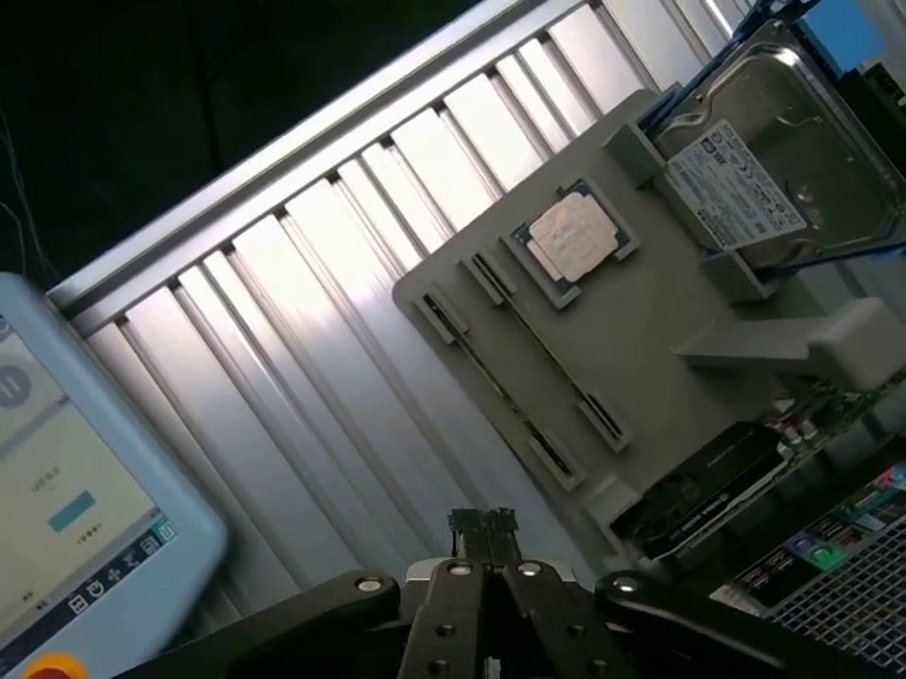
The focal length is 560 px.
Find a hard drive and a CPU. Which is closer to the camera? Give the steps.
Hard drive: pixel (750, 157), depth ≈ 24.9 cm
CPU: pixel (572, 236), depth ≈ 32.8 cm
Compare the depths: 24.9 < 32.8
Answer: hard drive
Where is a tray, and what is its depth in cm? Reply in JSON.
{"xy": [666, 318], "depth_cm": 34.3}
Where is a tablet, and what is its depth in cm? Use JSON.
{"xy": [64, 495], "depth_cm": 31.0}
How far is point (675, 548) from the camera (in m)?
0.273
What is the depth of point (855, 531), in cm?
31.2
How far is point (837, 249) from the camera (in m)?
0.245
